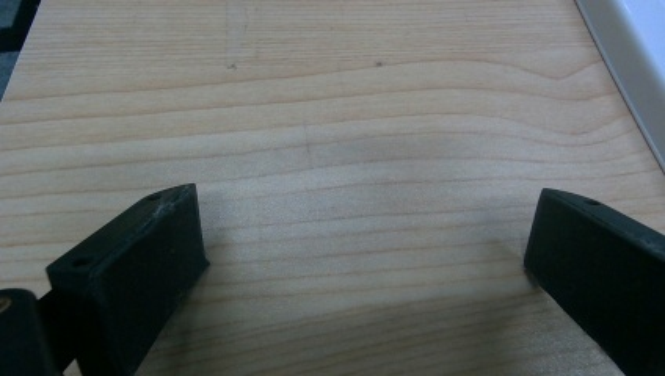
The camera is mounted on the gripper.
which is deeper the surface at x=336, y=331 or the surface at x=447, y=144
Answer in a sentence.

The surface at x=447, y=144 is more distant.

What's the distance between the surface at x=626, y=22 and the surface at x=634, y=354? Tell me briefly.

approx 5.1 inches

Out of the surface at x=634, y=354 and the surface at x=626, y=22, which one is the farther away? Answer in a sentence.

The surface at x=626, y=22 lies farther out.

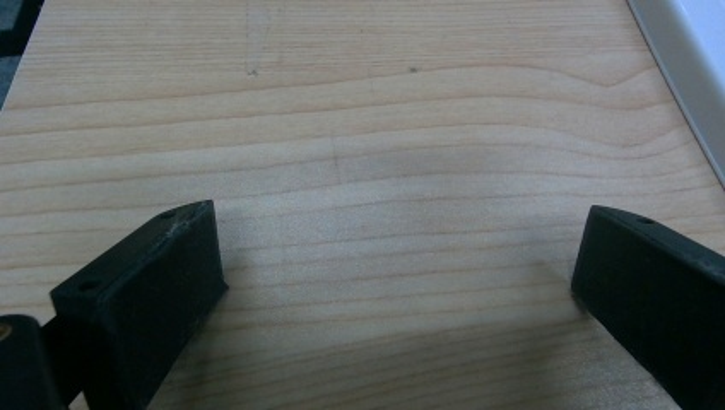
What's the distance between the surface at x=669, y=246 and the surface at x=377, y=255? Tell me briefly.

approx 2.5 inches

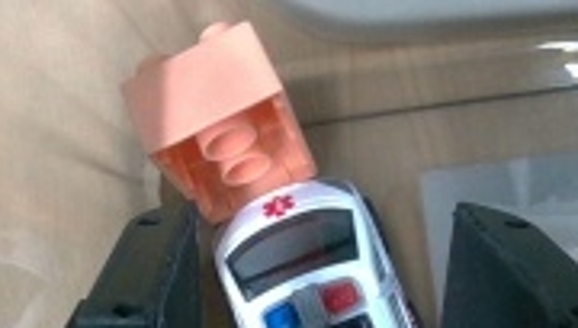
What's the distance between the surface at x=399, y=255 and the surface at x=88, y=85? Tell me briefly.

approx 3.9 inches

